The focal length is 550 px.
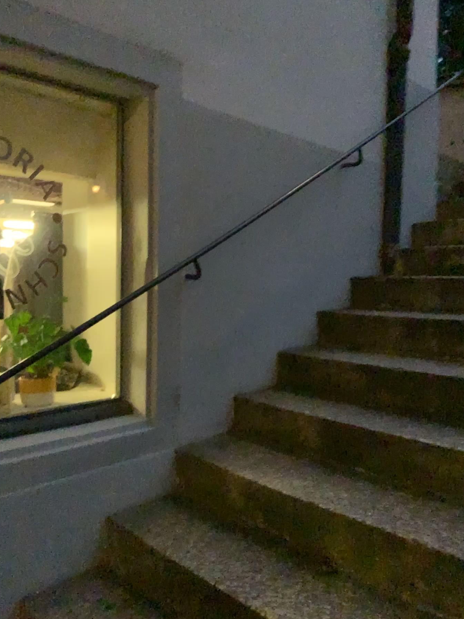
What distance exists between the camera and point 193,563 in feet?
5.44

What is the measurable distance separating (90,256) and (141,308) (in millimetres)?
580

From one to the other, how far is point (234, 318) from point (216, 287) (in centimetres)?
18

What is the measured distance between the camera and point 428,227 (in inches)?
134

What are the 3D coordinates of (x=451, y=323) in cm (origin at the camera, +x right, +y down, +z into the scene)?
(97, 6, 244)

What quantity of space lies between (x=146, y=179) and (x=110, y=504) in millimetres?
1220

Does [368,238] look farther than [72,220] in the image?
Yes

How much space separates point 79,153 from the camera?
2.35 m

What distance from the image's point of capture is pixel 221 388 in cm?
238

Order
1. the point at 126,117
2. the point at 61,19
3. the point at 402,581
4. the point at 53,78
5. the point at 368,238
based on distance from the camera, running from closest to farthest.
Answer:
the point at 402,581 < the point at 61,19 < the point at 53,78 < the point at 126,117 < the point at 368,238

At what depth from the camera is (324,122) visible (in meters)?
2.79

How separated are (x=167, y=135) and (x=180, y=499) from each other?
139cm

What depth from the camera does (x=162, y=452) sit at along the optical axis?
7.13 feet

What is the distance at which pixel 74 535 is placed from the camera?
1902mm

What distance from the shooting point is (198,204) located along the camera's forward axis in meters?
2.22

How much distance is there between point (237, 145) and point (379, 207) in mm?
1205

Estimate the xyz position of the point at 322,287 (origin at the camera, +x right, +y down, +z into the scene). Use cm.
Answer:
(47, -11, 286)

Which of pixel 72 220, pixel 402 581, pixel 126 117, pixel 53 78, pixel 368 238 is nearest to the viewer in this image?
pixel 402 581

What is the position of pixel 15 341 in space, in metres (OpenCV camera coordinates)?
(-0.84, 0.13, 2.14)

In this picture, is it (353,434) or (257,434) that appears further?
(257,434)

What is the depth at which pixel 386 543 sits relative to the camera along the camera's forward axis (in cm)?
153

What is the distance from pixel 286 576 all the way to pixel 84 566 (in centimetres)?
77

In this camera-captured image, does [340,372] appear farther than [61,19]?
Yes
